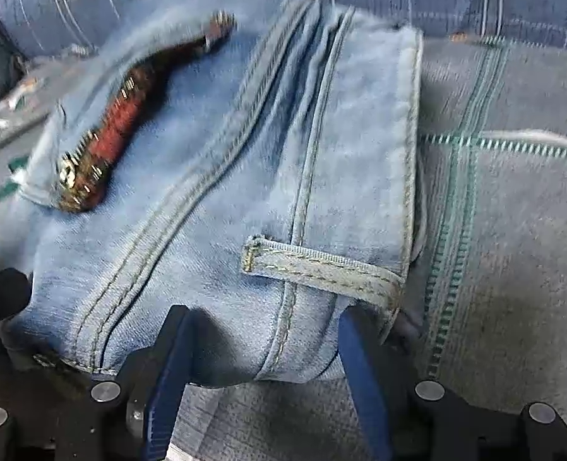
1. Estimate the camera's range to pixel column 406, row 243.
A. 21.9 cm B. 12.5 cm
B.
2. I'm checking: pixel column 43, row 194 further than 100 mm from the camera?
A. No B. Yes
B.
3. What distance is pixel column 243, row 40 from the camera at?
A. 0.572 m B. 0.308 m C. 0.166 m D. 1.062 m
C.
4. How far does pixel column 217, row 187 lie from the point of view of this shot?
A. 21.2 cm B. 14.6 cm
B.
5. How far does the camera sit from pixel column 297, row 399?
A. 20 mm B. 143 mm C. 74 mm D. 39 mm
B.
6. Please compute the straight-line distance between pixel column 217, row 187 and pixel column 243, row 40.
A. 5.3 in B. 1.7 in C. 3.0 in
C.
